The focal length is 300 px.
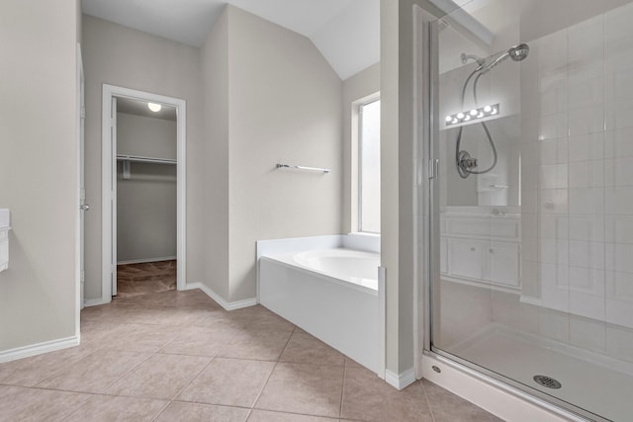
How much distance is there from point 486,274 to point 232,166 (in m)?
2.01

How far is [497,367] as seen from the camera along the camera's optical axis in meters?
1.38

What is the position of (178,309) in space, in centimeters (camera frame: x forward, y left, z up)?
(255, 117, -84)

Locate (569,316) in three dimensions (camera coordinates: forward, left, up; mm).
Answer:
(1587, -1335, -559)

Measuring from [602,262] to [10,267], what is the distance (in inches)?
125

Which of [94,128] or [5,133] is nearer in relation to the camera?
[5,133]

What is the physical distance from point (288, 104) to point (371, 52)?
0.92m

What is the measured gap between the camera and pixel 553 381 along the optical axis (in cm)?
131

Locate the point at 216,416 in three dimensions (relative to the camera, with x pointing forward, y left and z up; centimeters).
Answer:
(126, 42, -86)

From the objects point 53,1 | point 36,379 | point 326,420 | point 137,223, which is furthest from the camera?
point 137,223

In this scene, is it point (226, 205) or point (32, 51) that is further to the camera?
point (226, 205)

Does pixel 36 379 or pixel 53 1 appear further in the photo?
pixel 53 1

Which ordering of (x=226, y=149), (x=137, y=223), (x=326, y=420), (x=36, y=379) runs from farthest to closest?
(x=137, y=223), (x=226, y=149), (x=36, y=379), (x=326, y=420)

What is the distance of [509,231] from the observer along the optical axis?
178 centimetres

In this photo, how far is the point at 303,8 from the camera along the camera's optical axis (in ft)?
8.48

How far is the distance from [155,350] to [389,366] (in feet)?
4.57

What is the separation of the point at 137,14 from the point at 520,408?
3780 mm

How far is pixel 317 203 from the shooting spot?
121 inches

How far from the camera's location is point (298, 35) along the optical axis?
292 centimetres

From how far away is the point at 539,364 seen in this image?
57.2 inches

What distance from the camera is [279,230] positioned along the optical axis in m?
2.81

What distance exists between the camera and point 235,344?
1.92 meters

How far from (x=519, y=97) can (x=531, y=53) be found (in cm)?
23
